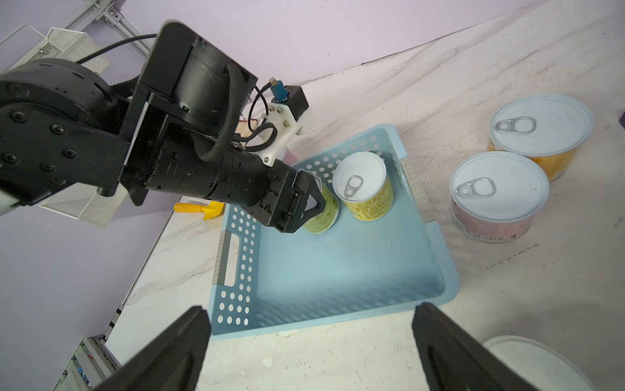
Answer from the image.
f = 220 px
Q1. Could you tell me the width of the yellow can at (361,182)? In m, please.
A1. about 0.070m

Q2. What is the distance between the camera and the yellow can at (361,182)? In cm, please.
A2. about 29.5cm

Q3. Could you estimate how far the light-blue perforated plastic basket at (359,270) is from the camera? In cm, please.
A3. about 30.3cm

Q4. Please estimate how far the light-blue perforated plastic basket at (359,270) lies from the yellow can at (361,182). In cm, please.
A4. about 11.4cm

